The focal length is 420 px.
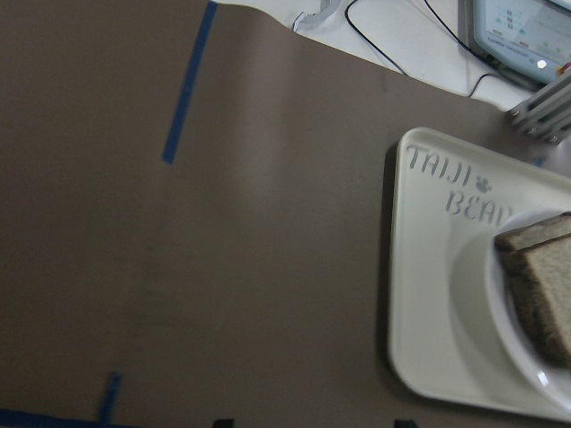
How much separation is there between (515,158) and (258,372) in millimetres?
383

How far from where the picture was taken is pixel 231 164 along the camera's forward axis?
1.166 feet

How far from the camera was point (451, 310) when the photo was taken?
1.267 ft

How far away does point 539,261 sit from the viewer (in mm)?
398

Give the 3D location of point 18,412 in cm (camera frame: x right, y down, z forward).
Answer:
(-16.0, 11.9, 24.8)

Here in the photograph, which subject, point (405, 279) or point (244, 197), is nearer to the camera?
point (244, 197)

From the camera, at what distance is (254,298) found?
1.053 feet

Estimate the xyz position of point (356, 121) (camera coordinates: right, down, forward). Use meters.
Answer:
(0.071, -0.092, 0.420)

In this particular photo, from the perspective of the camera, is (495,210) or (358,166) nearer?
(358,166)

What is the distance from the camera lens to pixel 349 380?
1.068 feet

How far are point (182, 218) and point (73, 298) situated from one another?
0.305 feet

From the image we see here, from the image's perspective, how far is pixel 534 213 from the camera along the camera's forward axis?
0.434 m

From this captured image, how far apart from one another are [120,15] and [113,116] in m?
0.101

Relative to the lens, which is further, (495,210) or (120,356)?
(495,210)

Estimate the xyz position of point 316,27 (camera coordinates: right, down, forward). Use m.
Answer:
(0.039, -0.231, 0.518)

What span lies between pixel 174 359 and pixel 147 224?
0.099 meters

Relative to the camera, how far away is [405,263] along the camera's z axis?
39.1 centimetres

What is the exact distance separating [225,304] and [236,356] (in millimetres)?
38

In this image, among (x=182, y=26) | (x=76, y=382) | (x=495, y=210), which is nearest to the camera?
(x=76, y=382)

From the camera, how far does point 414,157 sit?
43.6 cm

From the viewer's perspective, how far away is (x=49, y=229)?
0.287m

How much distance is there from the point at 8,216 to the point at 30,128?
6.8cm

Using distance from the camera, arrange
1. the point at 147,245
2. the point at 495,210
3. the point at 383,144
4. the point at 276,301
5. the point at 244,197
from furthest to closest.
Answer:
the point at 495,210, the point at 383,144, the point at 244,197, the point at 276,301, the point at 147,245
